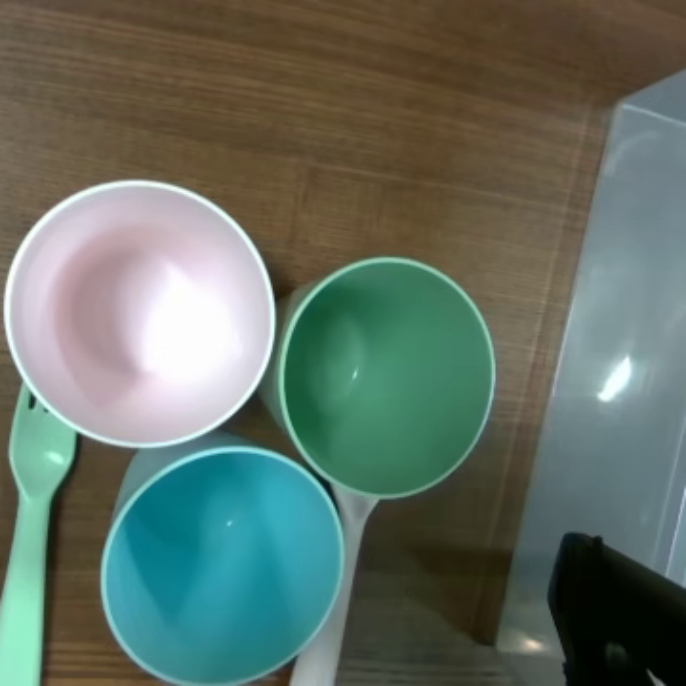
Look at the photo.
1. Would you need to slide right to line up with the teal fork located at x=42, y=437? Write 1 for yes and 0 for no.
0
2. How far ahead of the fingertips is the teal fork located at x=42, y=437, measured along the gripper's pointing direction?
About 13.4 centimeters along the axis.
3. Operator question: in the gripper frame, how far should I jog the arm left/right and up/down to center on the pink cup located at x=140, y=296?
The sideways and vertical offset from the gripper's axis to the pink cup located at x=140, y=296 is 4.8 centimeters left and 2.2 centimeters down.
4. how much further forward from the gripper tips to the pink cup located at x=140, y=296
16.6 centimeters or so.
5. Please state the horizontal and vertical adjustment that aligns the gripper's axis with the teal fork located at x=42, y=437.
Move the gripper 8.6 centimeters left and 6.9 centimeters down.
